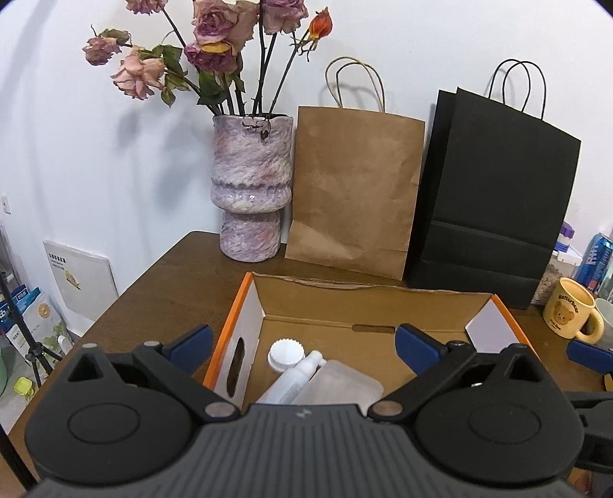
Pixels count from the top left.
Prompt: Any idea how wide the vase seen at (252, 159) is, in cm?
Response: It measures about 12.7 centimeters.

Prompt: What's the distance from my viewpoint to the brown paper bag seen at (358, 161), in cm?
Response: 42.2 centimeters, roughly.

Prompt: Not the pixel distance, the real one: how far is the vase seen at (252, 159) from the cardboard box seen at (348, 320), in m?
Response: 0.257 meters

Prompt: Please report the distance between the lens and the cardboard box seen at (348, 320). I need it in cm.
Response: Estimated at 36.1 centimeters.

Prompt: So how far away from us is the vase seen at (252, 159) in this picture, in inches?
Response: The vase seen at (252, 159) sits about 15.2 inches away.

